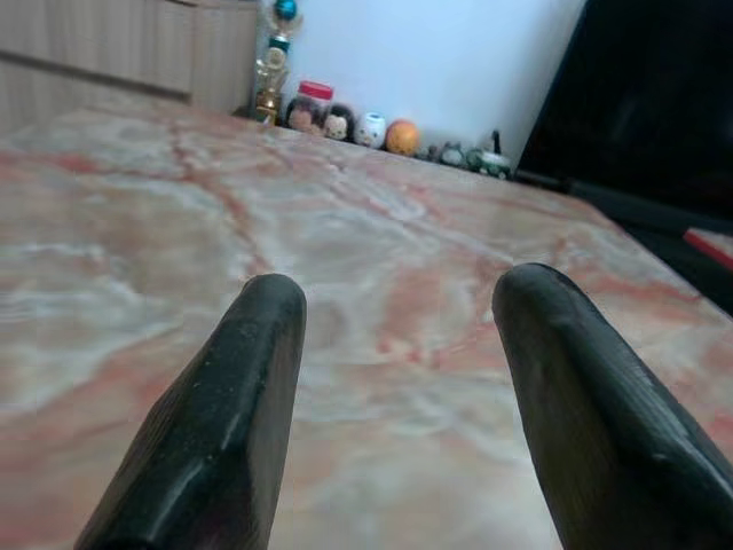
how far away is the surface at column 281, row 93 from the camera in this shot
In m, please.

1.452 metres

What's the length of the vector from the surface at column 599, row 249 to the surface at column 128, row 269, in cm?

62.2 centimetres

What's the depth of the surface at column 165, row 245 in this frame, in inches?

16.1 inches

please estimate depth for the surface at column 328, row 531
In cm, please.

22.2 centimetres

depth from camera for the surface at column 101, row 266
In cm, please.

36.1 centimetres

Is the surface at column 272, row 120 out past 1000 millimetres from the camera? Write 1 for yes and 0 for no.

1

